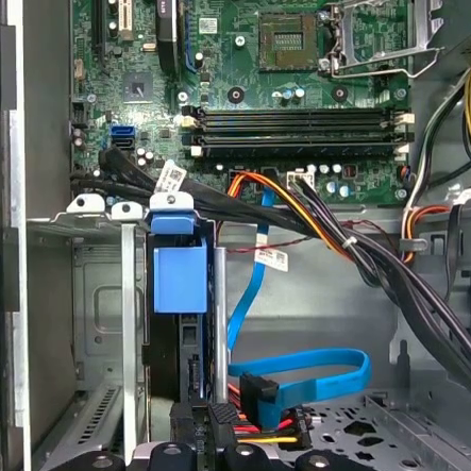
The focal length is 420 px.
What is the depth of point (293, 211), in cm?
25.9
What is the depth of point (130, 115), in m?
0.308
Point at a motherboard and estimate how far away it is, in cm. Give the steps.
Pixel: (220, 87)
Opposite edges: (72, 103), (408, 103)
Size in the image = 408 - 72 = 336 px
Real size ≈ 24.4 cm
Depth = focal length * real size / size in the image = 420 * 24.4 / 336 = 30.5 cm
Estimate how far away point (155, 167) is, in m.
0.307
